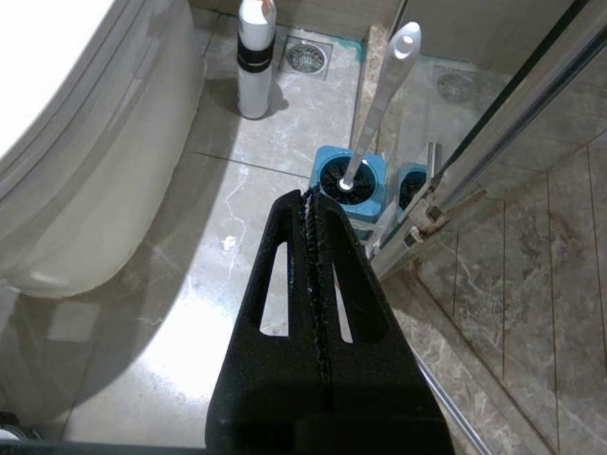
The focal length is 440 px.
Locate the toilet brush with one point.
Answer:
[379,104]

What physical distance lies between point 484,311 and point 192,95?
611mm

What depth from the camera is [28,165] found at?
12.65 inches

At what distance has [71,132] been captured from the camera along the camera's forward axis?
34.9cm

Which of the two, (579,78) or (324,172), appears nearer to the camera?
(579,78)

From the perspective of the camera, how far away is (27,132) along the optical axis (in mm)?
300

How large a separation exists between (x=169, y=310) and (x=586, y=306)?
674 mm

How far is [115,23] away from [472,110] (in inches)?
12.46

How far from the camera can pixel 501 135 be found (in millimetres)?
344

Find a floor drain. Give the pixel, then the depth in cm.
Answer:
[306, 57], 92.2 cm

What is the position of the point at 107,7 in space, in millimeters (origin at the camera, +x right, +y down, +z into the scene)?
(-159, -178, 344)

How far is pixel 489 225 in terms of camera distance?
80.0cm

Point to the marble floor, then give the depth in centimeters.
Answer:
(177, 351), 66.0 centimeters

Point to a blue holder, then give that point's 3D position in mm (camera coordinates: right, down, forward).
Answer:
(324, 159), at (27, -98, 639)

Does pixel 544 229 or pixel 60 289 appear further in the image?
pixel 544 229

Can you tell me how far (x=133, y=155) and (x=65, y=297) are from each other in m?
0.26

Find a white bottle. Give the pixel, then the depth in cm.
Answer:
(256, 55), 69.2 cm

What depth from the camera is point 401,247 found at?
1.746ft

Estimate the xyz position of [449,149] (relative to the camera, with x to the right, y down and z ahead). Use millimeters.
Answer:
(135, -74, 432)

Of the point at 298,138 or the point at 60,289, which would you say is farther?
the point at 298,138

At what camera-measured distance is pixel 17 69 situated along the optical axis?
0.31m

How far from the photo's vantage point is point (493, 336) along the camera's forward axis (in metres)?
0.72
